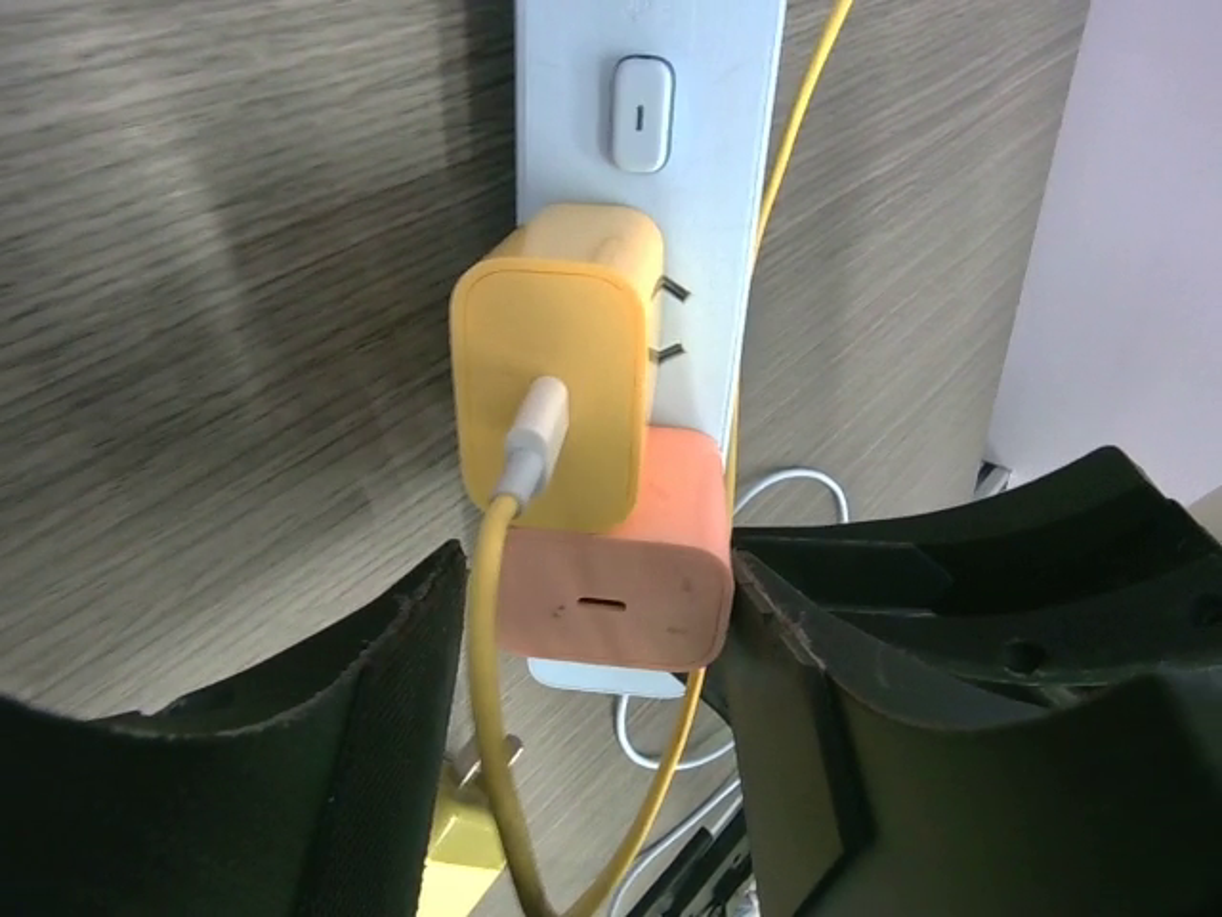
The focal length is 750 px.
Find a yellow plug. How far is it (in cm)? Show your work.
Location: (562, 300)
Endpoints: (452, 362), (653, 370)
Apparent size = √((653 − 452)² + (370 − 362)²) = 201 px
True size ≈ 2.9 cm
Distance = focal length × true size / apparent size = 750 × 2.9 / 201 = 10.8 cm
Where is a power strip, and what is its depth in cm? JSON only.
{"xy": [646, 96], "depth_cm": 12.2}
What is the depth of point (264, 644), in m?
0.149
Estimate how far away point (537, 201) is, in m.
0.133
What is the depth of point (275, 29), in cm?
11.1
